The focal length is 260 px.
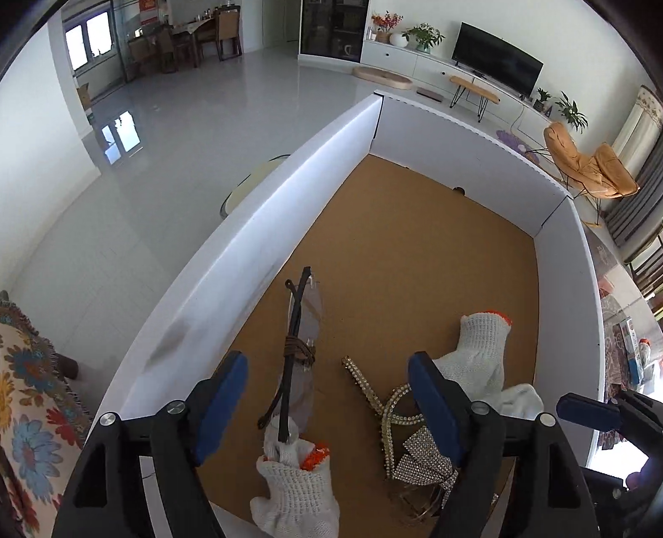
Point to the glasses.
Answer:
(304,328)

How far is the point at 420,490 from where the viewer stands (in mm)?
118

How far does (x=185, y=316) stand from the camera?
118mm

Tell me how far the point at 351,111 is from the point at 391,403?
0.27m

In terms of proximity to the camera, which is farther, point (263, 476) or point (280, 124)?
point (280, 124)

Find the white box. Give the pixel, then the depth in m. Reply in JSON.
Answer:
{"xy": [265, 231], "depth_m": 0.170}

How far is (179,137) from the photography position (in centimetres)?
129.5

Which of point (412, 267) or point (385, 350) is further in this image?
point (412, 267)

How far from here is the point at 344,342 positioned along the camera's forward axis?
0.20 m

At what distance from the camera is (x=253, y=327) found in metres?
0.20

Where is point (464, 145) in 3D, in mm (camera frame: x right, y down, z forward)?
(169, -160, 273)

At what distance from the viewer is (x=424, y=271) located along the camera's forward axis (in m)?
0.25

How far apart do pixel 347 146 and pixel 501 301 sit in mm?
234

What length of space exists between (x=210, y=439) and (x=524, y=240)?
1.331 feet

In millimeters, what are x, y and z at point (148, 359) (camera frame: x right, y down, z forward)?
(-88, 42, 96)

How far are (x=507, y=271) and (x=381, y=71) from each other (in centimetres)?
282.3

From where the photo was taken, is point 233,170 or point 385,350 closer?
point 385,350

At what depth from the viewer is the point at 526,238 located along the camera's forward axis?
29.9 centimetres

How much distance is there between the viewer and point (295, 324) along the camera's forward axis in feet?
0.63
